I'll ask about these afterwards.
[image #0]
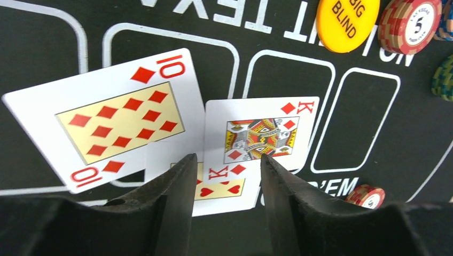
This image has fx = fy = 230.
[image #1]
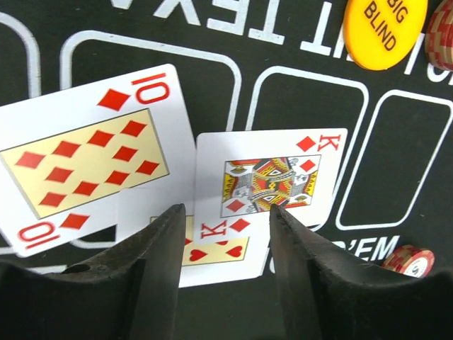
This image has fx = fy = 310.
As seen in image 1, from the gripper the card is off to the left.
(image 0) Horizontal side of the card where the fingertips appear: right
